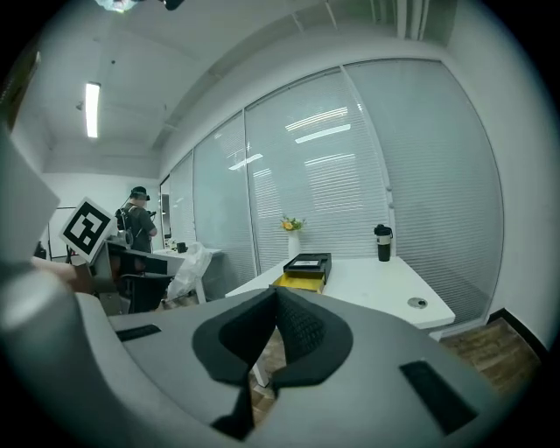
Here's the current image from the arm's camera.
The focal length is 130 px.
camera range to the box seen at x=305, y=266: 597mm
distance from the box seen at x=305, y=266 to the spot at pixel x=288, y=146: 934mm
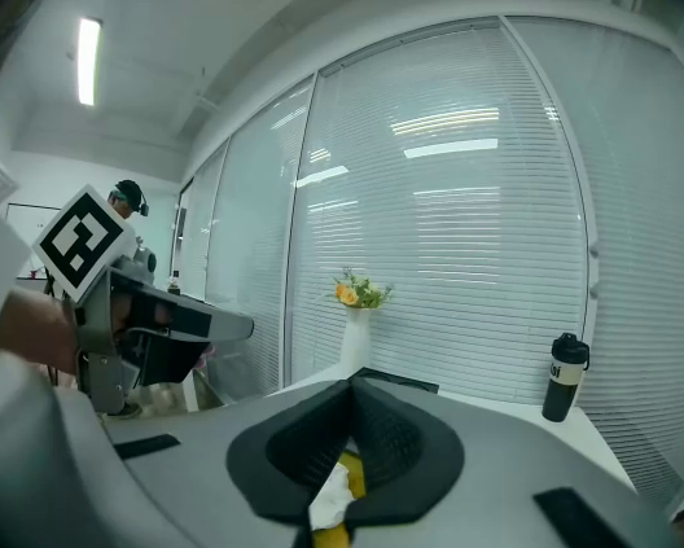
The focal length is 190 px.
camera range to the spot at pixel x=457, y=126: 516mm
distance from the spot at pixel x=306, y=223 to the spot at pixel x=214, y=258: 1056mm
